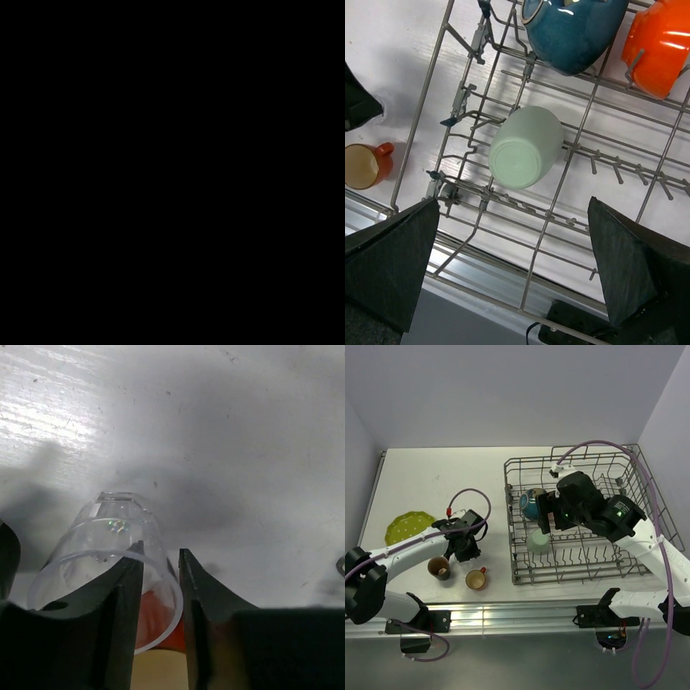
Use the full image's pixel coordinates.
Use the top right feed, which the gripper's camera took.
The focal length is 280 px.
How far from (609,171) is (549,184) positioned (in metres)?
0.086

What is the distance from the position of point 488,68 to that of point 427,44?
3.86 inches

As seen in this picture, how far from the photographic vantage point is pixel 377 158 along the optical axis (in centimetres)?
38.8

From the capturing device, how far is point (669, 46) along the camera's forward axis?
258mm

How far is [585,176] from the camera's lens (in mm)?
398

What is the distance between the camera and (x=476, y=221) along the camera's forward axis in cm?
40.6

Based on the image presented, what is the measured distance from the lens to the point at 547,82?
0.388 metres

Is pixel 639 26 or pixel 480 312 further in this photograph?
pixel 480 312

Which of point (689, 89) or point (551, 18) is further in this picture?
point (689, 89)

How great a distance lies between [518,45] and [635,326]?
0.383m

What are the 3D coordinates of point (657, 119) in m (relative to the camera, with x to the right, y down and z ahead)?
(0.186, -0.071, 0.371)

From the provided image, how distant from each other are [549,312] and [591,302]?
0.063 metres

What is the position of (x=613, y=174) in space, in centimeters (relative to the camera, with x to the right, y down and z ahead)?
(13.4, 0.2, 39.3)

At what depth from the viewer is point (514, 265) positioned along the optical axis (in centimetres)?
43.1

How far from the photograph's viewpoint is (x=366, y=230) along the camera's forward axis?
0.327 ft

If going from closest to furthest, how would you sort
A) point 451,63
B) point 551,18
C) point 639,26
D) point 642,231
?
point 642,231, point 551,18, point 639,26, point 451,63

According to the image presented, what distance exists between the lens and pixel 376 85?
432mm

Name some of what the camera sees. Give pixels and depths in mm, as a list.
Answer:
- blue-outside bowl (574, 32): 260 mm
- orange-red bowl (663, 43): 260 mm
- pale green cup (525, 148): 256 mm
